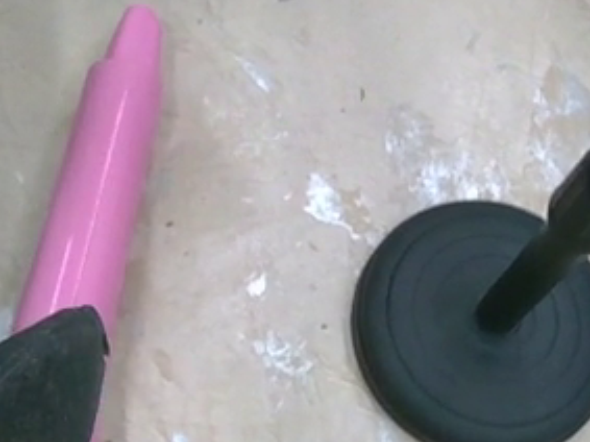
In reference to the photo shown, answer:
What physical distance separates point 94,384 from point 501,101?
31.6 cm

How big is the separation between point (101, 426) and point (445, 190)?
0.174 meters

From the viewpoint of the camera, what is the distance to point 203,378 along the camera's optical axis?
0.352 metres

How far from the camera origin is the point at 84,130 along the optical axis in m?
0.358

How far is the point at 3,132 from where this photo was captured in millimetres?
387

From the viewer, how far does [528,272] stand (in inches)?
12.02

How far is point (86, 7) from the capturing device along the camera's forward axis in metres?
0.417

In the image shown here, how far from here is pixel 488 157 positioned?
40.8cm

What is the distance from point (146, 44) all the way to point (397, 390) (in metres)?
0.175

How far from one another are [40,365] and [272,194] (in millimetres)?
271

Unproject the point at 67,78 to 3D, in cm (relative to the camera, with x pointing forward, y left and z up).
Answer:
(40.1, 9.8, 6.2)

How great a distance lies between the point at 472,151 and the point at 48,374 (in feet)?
1.023

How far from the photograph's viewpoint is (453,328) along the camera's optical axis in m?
0.356

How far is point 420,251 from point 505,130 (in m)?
0.084

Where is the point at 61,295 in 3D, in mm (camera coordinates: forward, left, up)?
(324, 81, -26)

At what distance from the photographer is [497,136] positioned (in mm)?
413

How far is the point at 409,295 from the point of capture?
1.186 ft

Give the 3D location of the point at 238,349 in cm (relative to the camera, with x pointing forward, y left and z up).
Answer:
(35.9, 2.1, -5.0)
